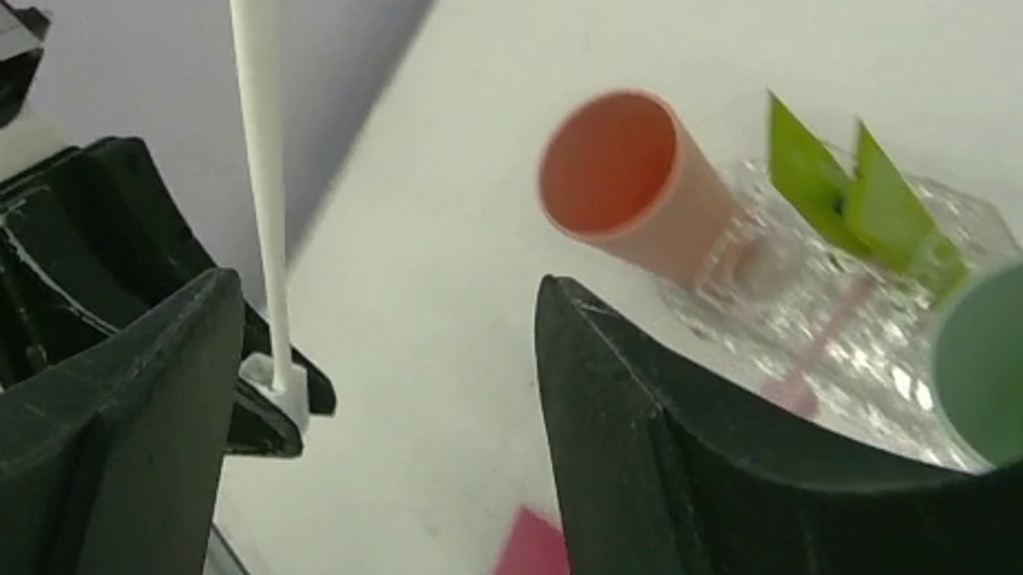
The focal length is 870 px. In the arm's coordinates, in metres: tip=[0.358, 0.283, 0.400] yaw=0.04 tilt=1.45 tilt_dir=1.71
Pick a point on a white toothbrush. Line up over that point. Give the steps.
White toothbrush: pixel (281, 381)
Going straight down, the gripper lands at: (949, 550)
Offset right in the picture ≈ -0.121 m
Offset up in the picture ≈ 0.031 m
Picture right, in the arm's axes = (cos(yaw), sin(yaw)) = (cos(0.04), sin(0.04)) = (0.999, 0.040)
Picture up, in the arm's axes = (-sin(yaw), cos(yaw)) = (-0.040, 0.999)
Move = offset right × picture right + offset up × picture up = -0.121 × (0.999, 0.040) + 0.031 × (-0.040, 0.999) = (-0.122, 0.026) m
Goal = tip + move = (0.358, 0.283) + (-0.122, 0.026) = (0.236, 0.309) m
Length of the move = √((-0.122)² + 0.026²) = 0.125 m
Lined up before moving (within 0.02 m)? 0.125 ≥ 0.02, so no
